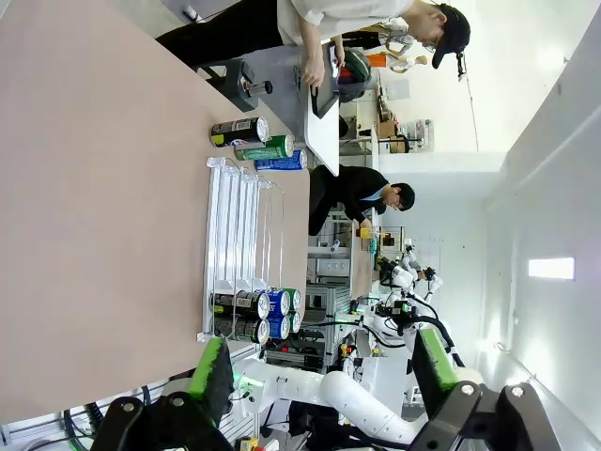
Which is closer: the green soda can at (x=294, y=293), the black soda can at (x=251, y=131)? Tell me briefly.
I'd say the black soda can.

